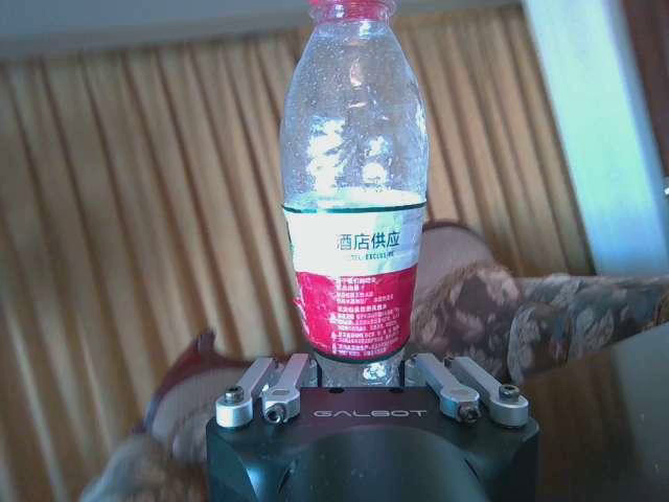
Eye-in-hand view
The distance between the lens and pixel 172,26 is 7 feet.
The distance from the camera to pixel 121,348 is 7 feet.
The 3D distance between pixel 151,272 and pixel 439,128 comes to 6 feet.
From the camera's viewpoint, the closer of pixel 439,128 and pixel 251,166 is pixel 251,166.
